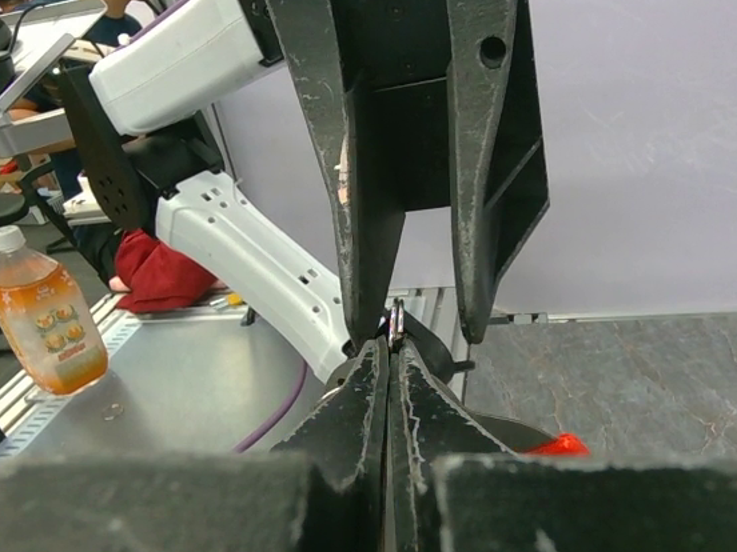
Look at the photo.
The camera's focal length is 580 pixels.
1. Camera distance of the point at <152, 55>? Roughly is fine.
Approximately 38 cm.
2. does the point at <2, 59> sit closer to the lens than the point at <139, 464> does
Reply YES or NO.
NO.
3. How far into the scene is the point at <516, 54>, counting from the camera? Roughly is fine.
Approximately 18 cm.
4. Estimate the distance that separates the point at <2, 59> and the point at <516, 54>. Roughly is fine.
Approximately 43 cm.
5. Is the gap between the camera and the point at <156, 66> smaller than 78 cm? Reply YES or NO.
YES.
